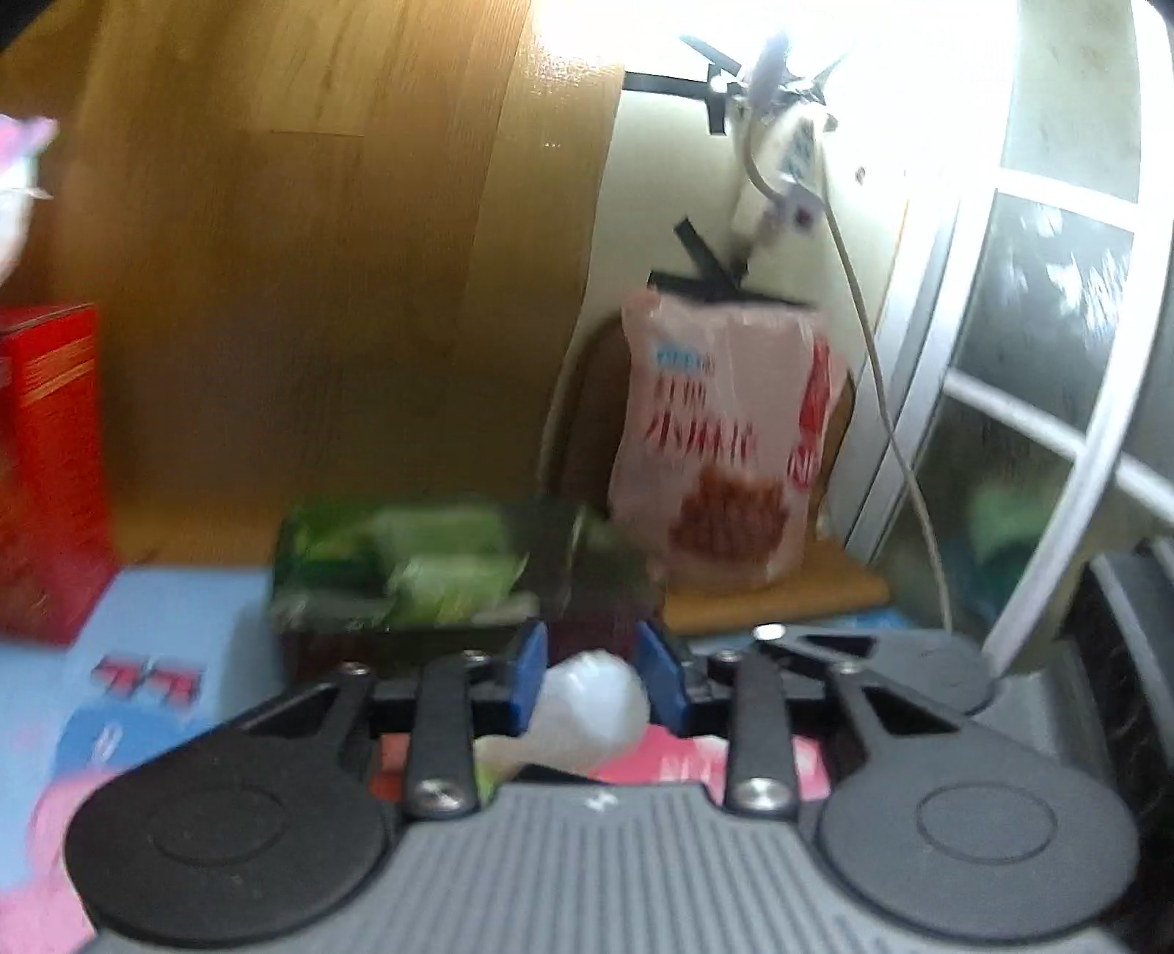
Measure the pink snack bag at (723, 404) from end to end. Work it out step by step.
Real size ≈ 23.8 cm
Edge pixels: (709, 581), (731, 305)
Size in the image = sqrt((731 - 709)^2 + (581 - 305)^2) = 277 px
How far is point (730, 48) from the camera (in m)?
0.341
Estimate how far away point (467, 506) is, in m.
0.357
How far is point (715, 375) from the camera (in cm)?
41.8
